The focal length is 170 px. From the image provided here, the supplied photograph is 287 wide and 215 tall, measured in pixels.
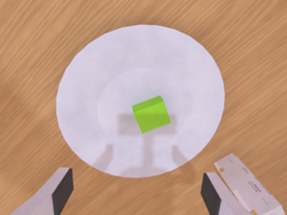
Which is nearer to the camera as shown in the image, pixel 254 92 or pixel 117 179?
pixel 254 92

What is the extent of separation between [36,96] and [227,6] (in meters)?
0.252

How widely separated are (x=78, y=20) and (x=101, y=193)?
0.887 ft

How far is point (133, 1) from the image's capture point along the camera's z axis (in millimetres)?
180

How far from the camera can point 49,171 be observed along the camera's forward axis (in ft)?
0.858

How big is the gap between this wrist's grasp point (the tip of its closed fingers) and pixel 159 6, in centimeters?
17.8

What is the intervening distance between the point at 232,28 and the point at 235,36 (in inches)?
0.40

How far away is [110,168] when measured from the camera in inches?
10.11

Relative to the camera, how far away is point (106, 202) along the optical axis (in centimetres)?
30.8

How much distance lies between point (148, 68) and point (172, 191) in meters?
0.239

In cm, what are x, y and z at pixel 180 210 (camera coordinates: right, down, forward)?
(7.5, 21.1, 34.7)

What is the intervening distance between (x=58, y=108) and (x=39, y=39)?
79 mm

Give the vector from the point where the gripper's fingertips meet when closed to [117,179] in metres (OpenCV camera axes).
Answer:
(-0.041, 0.077, 0.184)

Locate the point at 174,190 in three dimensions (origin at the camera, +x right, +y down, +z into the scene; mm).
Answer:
(59, 157, 319)

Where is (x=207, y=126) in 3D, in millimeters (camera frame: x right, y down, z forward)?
(94, 28, 249)

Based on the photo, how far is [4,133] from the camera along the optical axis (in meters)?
0.225

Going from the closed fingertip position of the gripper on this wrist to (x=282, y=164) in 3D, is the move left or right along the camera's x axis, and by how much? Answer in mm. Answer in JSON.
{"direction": "right", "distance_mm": 274}

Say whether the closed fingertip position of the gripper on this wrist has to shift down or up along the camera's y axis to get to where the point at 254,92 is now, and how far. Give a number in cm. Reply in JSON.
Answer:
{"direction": "up", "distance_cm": 6.8}

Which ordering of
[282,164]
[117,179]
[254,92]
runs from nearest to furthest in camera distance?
[254,92] < [117,179] < [282,164]

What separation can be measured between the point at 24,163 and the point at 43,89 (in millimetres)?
124

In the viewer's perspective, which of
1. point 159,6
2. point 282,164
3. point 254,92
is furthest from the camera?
point 282,164

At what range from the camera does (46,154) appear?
24.8cm

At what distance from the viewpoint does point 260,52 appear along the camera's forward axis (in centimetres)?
22.4

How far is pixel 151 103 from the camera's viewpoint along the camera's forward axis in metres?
0.215

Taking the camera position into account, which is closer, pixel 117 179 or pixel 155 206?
pixel 117 179

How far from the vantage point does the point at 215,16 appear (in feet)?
0.649

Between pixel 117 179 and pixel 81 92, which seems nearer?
pixel 81 92
